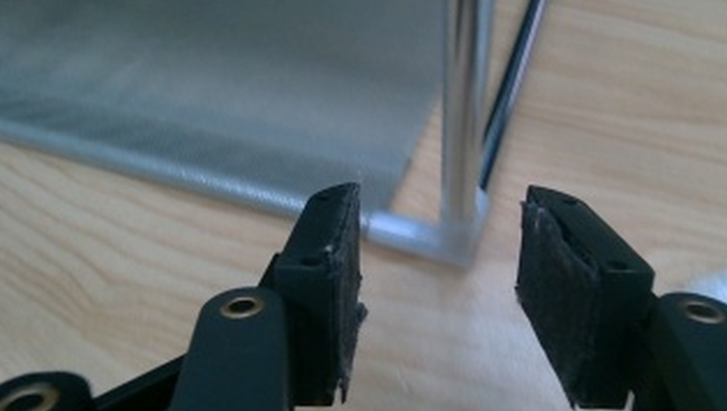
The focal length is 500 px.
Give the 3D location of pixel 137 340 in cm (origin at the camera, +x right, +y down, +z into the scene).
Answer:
(-7.1, 4.3, 16.3)

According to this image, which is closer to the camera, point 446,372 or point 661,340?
point 661,340

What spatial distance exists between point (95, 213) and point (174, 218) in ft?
0.104

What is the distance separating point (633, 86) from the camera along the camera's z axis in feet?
0.678

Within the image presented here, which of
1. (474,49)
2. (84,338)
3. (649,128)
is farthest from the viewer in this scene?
(649,128)

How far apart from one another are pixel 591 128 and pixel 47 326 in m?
0.208

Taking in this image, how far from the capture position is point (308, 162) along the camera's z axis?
200 millimetres

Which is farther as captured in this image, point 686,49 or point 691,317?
point 686,49

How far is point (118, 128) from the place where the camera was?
0.738 feet

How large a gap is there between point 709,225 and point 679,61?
90mm

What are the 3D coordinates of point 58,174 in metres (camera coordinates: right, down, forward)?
(-0.123, -0.013, 0.213)

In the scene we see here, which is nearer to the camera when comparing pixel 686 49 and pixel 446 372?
pixel 446 372

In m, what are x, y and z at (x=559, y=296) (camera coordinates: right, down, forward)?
(0.035, 0.016, 0.086)

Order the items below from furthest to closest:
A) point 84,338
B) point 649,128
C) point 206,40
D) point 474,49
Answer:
1. point 206,40
2. point 649,128
3. point 84,338
4. point 474,49

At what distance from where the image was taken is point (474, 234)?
6.71 inches

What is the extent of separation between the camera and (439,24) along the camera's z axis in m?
0.246

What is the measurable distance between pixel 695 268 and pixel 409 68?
141mm

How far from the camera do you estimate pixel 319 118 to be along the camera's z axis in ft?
0.703

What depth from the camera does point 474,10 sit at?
4.89 inches

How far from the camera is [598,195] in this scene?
0.176 meters

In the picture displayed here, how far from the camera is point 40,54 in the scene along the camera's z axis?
0.268m

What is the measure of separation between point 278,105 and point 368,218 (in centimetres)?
7.6

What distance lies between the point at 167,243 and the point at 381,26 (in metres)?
0.145
